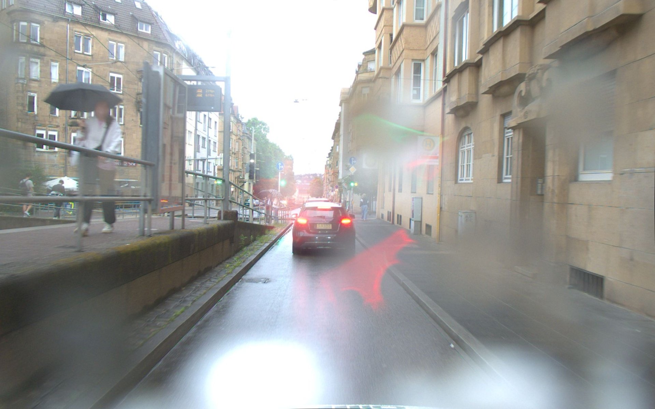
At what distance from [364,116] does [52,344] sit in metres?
62.3

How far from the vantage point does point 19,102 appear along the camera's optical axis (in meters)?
54.4

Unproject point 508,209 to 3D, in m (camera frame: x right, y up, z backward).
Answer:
(4.06, -0.18, -12.78)

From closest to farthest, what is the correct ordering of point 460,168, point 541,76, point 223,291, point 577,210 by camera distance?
point 223,291
point 577,210
point 541,76
point 460,168

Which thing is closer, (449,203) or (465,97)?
(465,97)

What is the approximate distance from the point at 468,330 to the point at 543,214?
5.66 m

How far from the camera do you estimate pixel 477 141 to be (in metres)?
15.5

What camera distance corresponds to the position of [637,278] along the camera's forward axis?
7562mm

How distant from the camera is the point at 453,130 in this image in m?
18.2

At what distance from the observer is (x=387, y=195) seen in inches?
1391

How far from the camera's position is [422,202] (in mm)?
22987

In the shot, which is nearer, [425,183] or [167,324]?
[167,324]

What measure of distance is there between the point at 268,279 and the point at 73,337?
6237mm

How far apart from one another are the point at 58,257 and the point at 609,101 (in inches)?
314

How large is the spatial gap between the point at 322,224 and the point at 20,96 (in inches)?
2007

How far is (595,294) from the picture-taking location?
8.72m

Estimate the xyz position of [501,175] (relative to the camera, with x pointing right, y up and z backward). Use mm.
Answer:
(4113, 594, -13398)

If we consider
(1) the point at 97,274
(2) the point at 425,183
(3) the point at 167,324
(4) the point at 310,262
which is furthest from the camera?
(2) the point at 425,183

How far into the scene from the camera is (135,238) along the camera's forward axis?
701cm

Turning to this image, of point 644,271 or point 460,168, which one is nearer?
point 644,271

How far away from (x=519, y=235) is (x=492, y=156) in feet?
10.3

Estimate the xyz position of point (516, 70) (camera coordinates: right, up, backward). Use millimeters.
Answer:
(3859, 2619, -11574)

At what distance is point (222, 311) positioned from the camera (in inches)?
294
